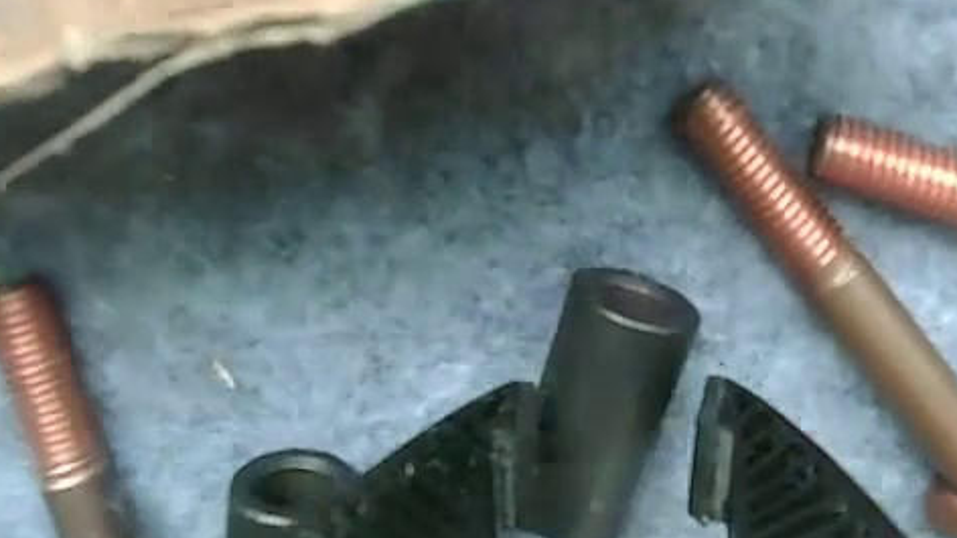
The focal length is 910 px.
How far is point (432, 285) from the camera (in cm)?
13.0
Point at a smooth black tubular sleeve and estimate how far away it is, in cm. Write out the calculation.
Position in the image: (623, 338)
Endpoints: (539, 389), (658, 429)
Size in pixels = √((658 − 539)² + (429 − 389)²) = 126 px
Real size ≈ 1.6 cm
Distance from the camera = focal length × real size / size in pixels = 910 × 1.6 / 126 = 11.6 cm
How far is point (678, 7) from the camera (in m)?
0.118
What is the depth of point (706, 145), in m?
0.117
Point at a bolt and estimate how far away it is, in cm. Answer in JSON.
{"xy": [25, 325], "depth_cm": 13.0}
